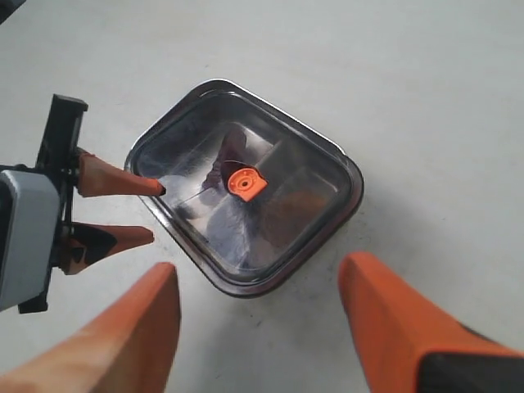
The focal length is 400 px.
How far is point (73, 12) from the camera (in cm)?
76.1
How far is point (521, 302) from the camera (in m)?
0.326
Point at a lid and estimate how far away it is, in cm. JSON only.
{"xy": [210, 142], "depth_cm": 50.0}
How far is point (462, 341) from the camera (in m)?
0.073
